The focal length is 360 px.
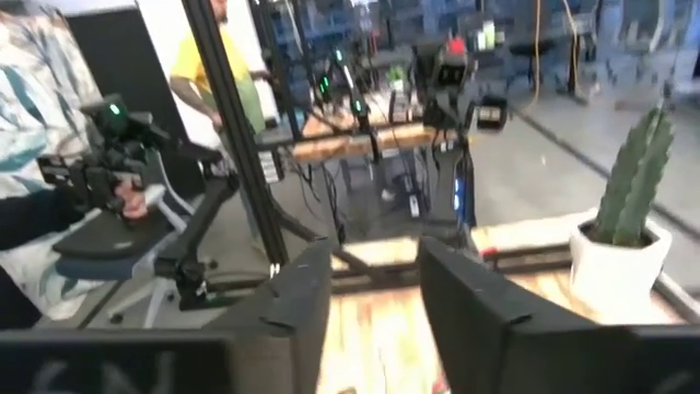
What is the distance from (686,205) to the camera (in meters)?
2.135

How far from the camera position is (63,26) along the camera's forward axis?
2515 millimetres

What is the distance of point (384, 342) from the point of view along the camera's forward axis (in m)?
0.682

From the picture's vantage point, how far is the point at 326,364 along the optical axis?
660 millimetres

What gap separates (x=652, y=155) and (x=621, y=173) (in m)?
0.046

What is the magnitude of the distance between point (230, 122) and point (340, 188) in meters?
2.391

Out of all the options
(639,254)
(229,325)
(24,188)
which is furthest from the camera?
(24,188)

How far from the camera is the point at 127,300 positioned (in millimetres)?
2221

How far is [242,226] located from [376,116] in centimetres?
155.0

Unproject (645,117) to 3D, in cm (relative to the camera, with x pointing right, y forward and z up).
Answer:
(43.6, 51.6, 11.0)

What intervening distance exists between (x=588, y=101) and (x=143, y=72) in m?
4.479

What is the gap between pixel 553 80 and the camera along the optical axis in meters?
4.317

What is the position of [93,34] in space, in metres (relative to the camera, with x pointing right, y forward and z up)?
(-1.896, 2.623, 1.179)

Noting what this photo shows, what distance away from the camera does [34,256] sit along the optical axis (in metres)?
2.208

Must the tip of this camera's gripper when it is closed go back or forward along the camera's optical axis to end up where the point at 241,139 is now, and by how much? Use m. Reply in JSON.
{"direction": "forward", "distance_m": 0.539}

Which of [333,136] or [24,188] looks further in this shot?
[24,188]

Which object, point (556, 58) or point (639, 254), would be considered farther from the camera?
point (556, 58)

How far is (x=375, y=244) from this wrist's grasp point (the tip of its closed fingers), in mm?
854

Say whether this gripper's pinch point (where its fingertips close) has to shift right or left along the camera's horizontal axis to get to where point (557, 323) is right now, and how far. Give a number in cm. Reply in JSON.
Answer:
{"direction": "right", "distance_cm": 2.5}

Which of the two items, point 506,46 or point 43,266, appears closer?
point 43,266

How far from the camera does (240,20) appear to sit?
3.176 m

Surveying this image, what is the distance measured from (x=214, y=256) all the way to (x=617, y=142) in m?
3.386

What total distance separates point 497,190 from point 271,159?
1.715 meters

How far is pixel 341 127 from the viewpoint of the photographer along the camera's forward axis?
1891 mm

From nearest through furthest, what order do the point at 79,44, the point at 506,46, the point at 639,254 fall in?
the point at 639,254, the point at 79,44, the point at 506,46

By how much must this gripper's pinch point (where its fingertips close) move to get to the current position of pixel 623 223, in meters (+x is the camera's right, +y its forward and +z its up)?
(0.448, 0.477, -0.033)

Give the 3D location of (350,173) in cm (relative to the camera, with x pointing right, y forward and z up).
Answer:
(2.0, 322.1, 17.7)
